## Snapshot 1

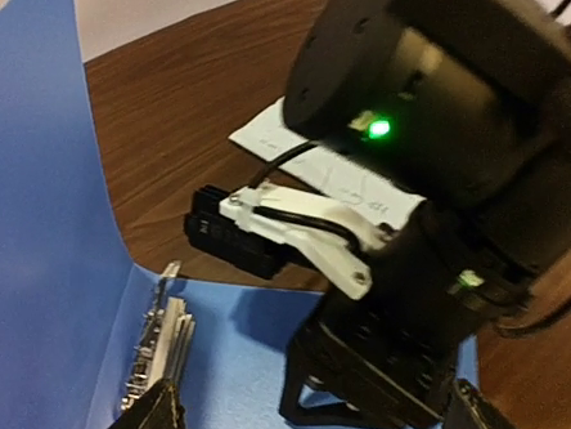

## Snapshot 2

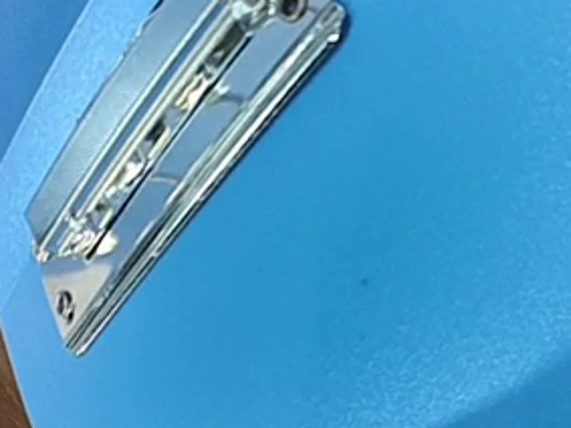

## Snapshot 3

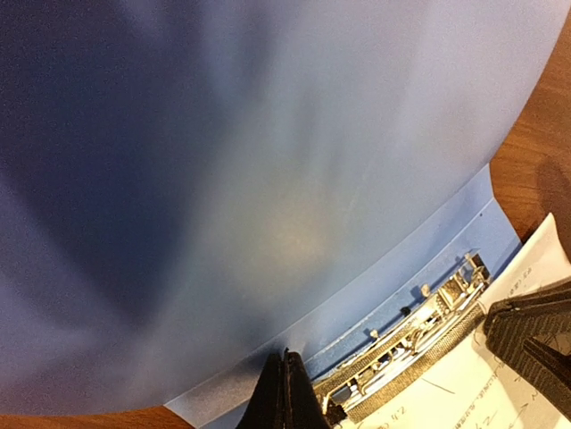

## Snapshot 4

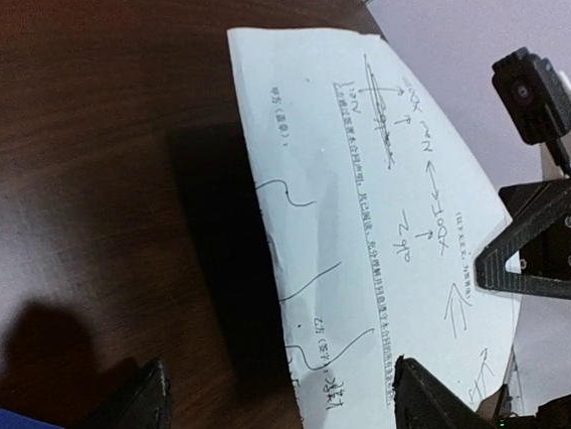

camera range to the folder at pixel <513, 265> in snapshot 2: 90 mm
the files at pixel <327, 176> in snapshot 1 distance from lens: 352 mm
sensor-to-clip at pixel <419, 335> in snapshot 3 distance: 97 mm
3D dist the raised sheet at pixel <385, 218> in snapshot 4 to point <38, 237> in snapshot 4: 141 mm
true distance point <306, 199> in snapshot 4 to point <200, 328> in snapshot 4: 79 mm
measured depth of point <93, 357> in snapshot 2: 149 mm
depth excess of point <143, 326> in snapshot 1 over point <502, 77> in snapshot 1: 184 mm
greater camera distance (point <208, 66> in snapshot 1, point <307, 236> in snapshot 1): Point <208, 66> in snapshot 1
